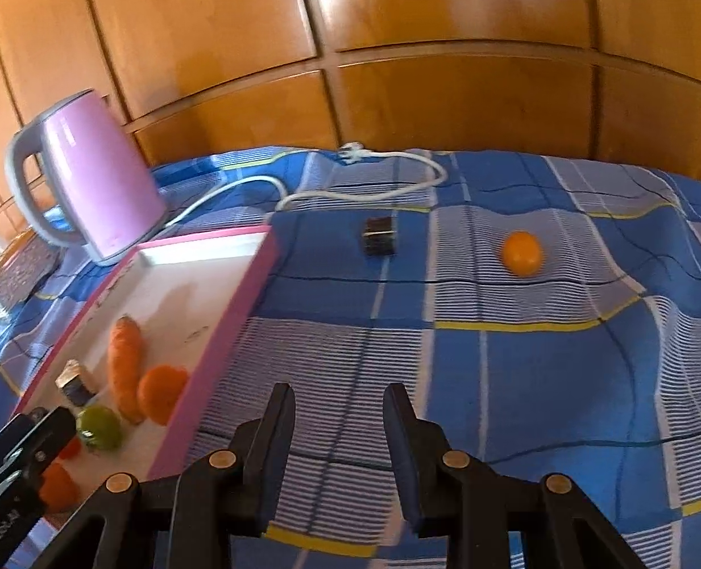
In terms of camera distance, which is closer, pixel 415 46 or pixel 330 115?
pixel 415 46

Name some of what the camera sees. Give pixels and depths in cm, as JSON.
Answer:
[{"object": "small orange fruit", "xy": [522, 254], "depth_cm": 24.8}, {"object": "dark chunk", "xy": [378, 235], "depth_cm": 28.7}]

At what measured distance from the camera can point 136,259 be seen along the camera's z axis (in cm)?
35.2

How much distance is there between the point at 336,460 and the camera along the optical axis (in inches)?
6.73

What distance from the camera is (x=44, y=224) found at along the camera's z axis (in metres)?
0.305

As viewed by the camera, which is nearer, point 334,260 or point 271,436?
point 271,436

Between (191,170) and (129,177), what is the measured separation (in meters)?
0.154

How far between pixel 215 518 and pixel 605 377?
0.213m

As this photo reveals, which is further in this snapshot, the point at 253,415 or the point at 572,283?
the point at 572,283

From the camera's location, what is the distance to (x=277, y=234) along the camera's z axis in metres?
0.346

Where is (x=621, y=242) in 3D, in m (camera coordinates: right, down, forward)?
(0.263, -0.044, 0.262)

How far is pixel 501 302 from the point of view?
24.1 cm

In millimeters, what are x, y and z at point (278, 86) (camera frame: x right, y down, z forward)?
(-102, -291, 443)

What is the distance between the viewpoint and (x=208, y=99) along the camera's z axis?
46.7cm

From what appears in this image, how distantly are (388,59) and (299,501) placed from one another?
0.485 metres

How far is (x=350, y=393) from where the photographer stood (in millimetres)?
205

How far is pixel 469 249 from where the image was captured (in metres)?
0.292

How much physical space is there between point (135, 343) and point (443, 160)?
40.0 cm
